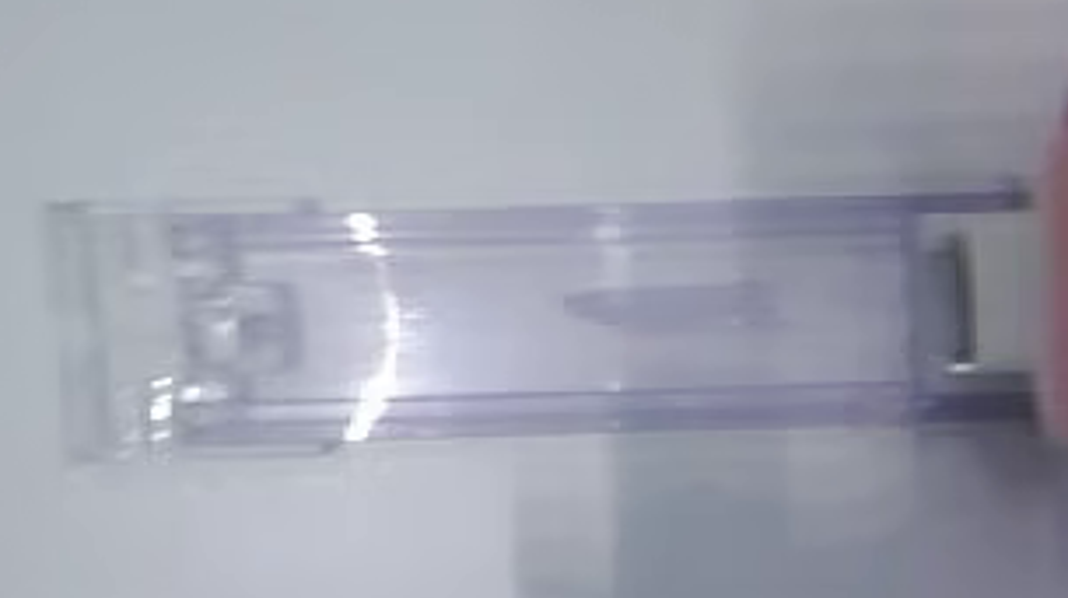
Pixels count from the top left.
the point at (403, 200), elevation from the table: 0.0 cm
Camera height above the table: 25.6 cm
